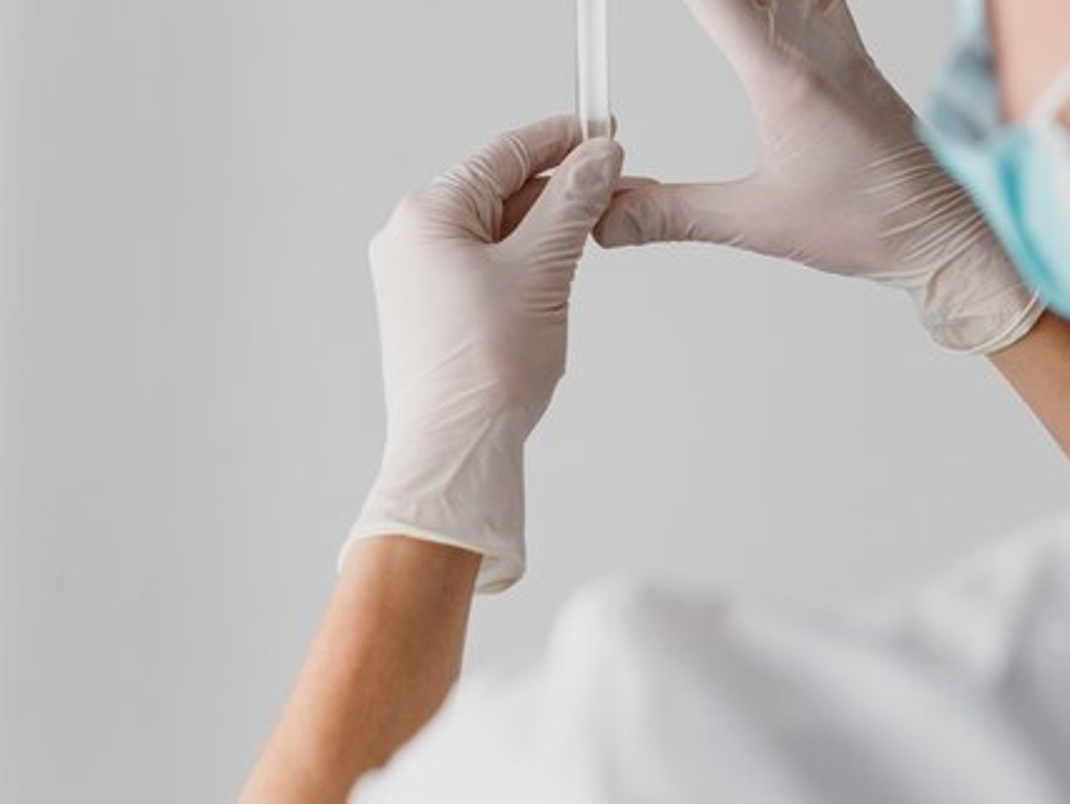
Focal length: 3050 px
Seen from the camera, the surface at 126,325 lies at a depth of 1.64 m.
The direct distance between the surface at 297,350 and the face mask @ 1028,157 works out to 0.86 m.
Taking the white latex glove @ 480,337 as the reference, the surface at 6,315 is farther away by 0.41 m.
Of the face mask @ 1028,157 and the sample tube @ 591,18, the more distant from the viewpoint is the sample tube.
